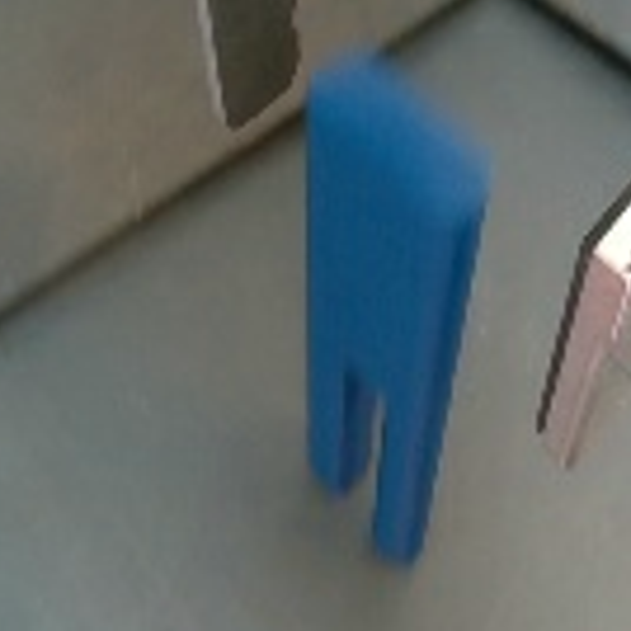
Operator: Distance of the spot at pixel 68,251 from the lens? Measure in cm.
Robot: 24.7
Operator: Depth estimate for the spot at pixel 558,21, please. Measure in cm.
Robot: 33.7
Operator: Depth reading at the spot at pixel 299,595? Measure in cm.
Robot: 19.7
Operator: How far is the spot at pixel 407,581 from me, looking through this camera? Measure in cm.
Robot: 19.9
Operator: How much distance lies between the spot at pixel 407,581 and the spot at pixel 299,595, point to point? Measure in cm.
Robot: 3.0
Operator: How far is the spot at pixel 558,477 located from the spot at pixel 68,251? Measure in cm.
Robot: 16.5
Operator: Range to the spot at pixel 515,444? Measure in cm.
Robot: 22.2
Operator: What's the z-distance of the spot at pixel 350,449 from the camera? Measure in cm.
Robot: 20.1
